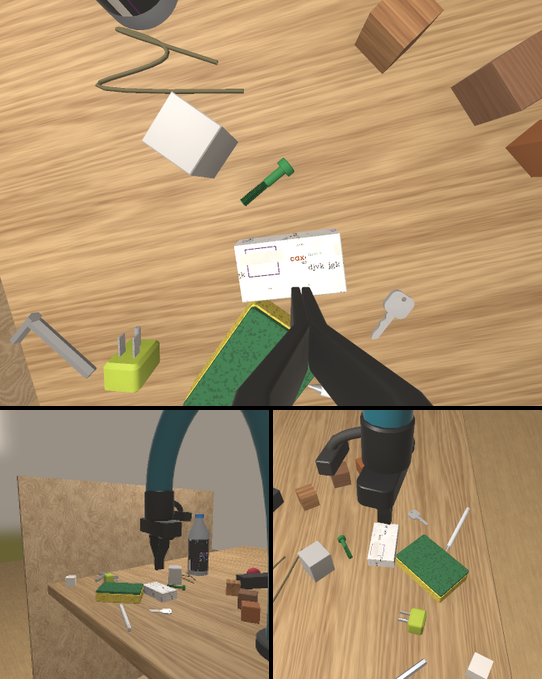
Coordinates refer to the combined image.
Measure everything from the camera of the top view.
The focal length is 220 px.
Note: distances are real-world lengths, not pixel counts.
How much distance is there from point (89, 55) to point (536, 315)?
0.442 metres

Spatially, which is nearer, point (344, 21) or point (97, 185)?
point (344, 21)

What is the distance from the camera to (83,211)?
20.1 cm

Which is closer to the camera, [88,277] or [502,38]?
[502,38]

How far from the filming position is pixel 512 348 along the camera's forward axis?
0.185 m

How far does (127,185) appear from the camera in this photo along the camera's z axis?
0.646 ft

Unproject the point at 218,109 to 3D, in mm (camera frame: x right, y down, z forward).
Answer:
(-46, -80, 187)

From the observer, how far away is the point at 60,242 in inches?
8.08

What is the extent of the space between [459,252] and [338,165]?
12.5 cm

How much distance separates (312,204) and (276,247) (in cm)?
4.9

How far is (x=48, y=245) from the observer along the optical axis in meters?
0.206

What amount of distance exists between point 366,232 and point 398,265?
0.127ft

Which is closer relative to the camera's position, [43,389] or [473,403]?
[473,403]

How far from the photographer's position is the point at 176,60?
18.6 centimetres

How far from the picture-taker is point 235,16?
0.180m

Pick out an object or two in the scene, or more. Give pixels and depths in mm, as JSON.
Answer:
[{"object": "bolt", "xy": [268, 181], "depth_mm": 177}, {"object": "cube", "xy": [394, 29], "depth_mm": 143}, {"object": "key", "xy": [393, 310], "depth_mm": 186}, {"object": "sponge", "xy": [241, 355], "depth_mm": 171}, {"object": "block", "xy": [189, 139], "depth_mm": 140}, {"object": "box", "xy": [290, 265], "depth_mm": 169}]

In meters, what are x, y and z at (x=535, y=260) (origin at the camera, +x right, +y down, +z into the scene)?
(0.217, 0.047, 0.178)

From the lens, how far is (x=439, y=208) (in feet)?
0.592
